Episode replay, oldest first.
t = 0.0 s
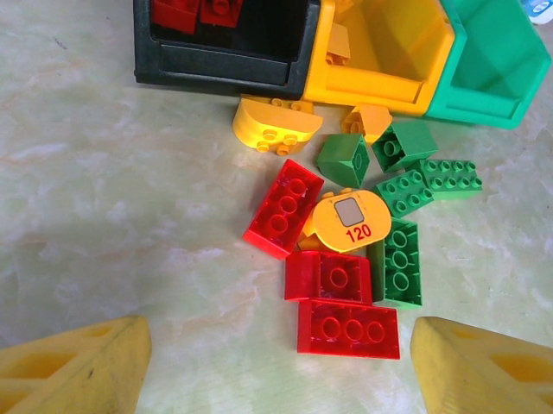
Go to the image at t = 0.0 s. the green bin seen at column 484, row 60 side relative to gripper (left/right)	right
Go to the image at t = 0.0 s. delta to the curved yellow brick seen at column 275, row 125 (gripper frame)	1 cm to the left; 1 cm up; 17 cm forward
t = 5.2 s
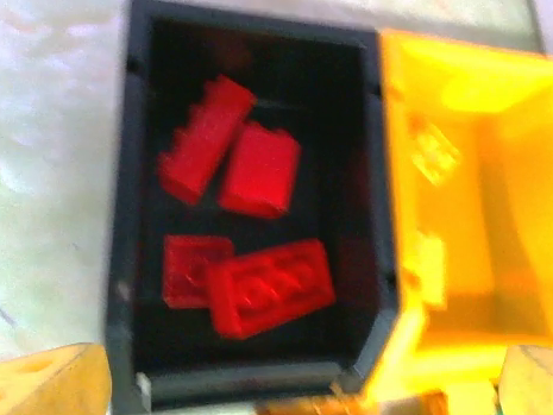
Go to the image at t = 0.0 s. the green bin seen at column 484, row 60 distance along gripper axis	34 cm
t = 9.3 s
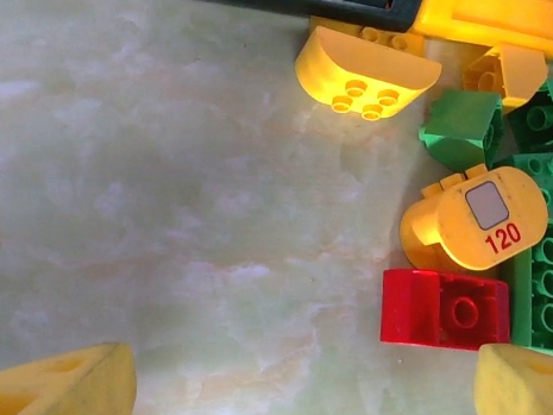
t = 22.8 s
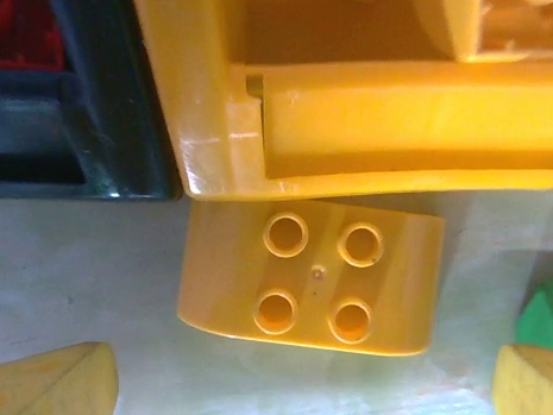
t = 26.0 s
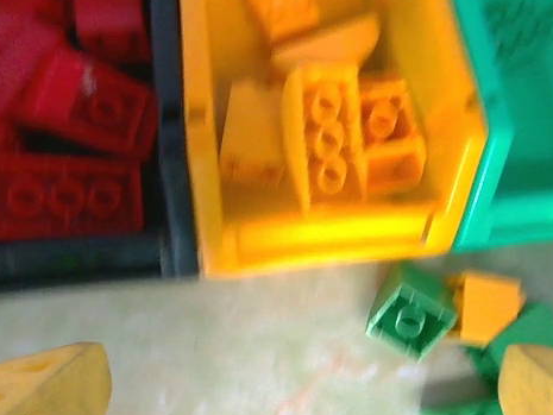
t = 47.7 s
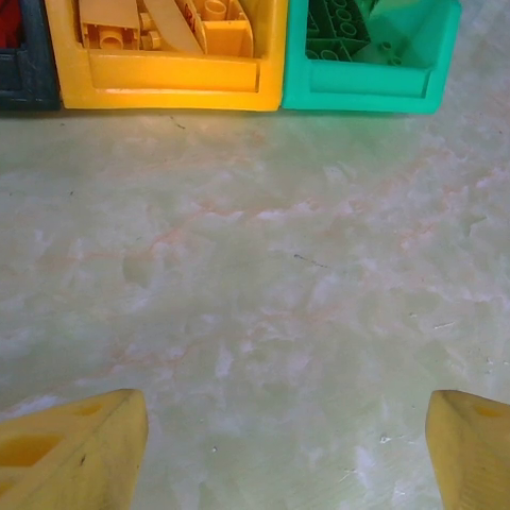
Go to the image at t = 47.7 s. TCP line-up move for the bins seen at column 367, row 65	5 cm to the right; 5 cm up
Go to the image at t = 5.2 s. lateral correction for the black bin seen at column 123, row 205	left
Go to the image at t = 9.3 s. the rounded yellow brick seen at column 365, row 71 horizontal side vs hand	right
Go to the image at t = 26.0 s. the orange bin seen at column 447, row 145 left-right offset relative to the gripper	6 cm to the right
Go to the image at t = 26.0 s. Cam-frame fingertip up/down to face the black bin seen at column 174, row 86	up
